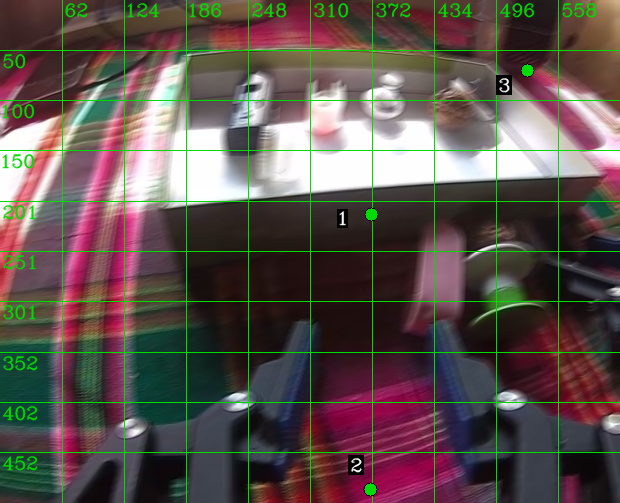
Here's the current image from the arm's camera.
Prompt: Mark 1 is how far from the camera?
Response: 5.9 inches

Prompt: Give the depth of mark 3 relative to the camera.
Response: 13.6 inches

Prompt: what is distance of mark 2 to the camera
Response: 4.1 inches

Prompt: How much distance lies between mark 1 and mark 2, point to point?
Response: 4.2 inches

